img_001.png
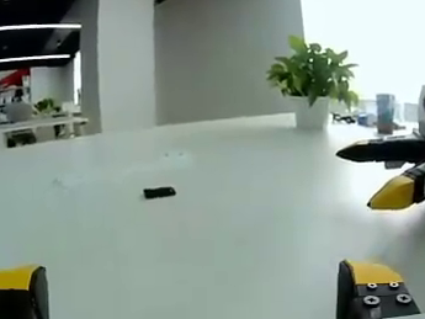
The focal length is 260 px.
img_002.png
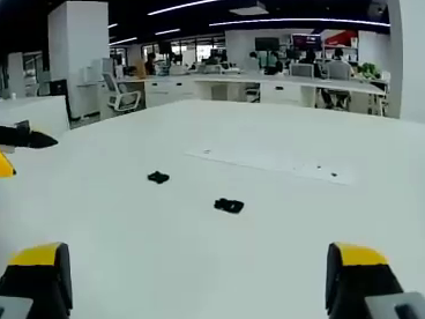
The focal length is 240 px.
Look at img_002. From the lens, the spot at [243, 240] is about 9 in away.
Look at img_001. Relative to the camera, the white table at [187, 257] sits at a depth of 8 in.
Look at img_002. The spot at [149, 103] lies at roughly 118 in from the camera.
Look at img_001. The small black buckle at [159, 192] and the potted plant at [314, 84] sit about 29 in from each other.
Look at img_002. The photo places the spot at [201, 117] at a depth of 29 in.
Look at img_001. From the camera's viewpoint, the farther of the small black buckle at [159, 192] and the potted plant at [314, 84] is the potted plant.
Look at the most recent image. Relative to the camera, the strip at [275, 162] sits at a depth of 16 in.
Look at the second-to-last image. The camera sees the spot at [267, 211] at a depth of 11 in.
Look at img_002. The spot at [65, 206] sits 11 in from the camera.
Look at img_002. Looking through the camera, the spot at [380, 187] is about 12 in away.
